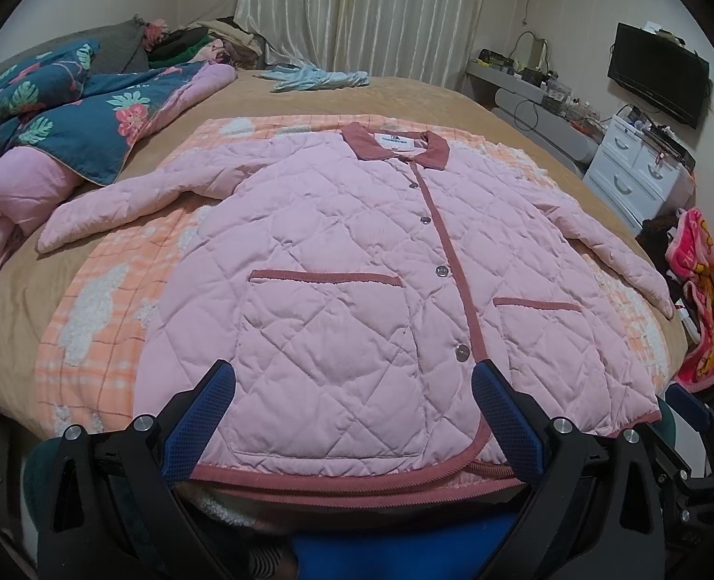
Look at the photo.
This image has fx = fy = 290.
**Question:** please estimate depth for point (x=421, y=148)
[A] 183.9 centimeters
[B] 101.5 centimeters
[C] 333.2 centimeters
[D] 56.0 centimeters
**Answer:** [D]

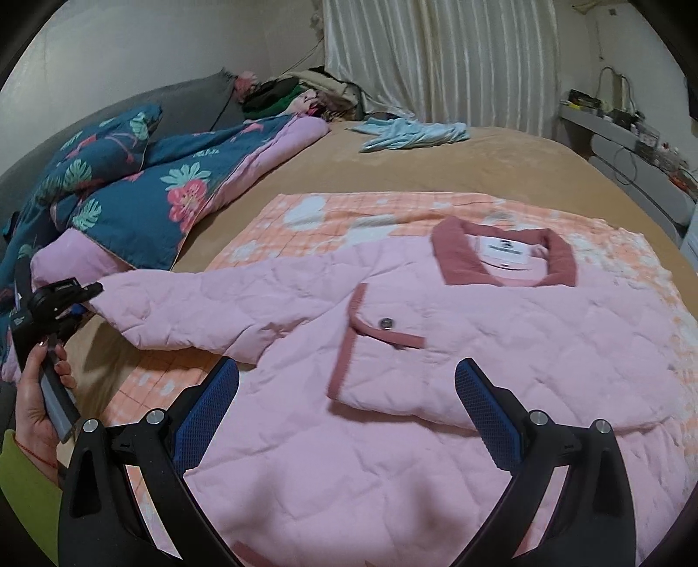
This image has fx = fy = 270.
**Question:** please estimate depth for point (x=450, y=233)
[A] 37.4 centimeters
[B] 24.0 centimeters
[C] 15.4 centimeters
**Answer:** [A]

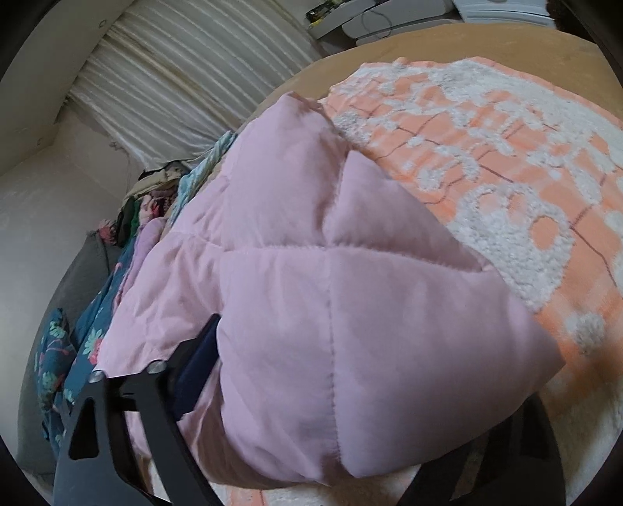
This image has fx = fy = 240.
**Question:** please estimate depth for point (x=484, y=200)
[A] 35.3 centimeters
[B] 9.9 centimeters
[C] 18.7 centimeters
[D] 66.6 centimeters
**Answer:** [B]

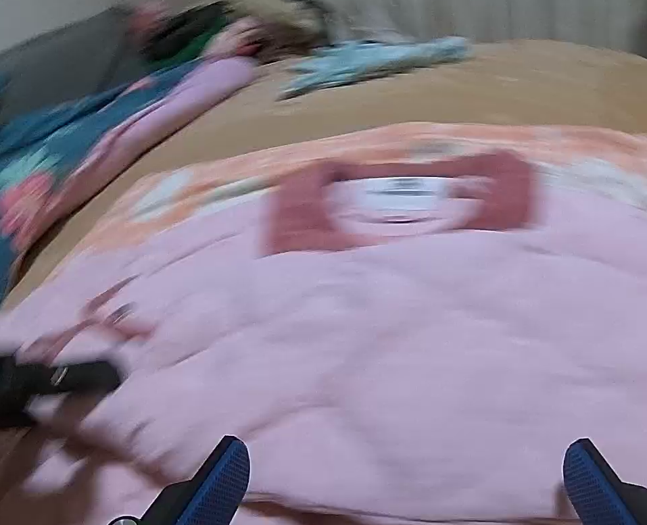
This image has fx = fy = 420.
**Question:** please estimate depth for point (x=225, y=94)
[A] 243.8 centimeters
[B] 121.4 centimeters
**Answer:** [B]

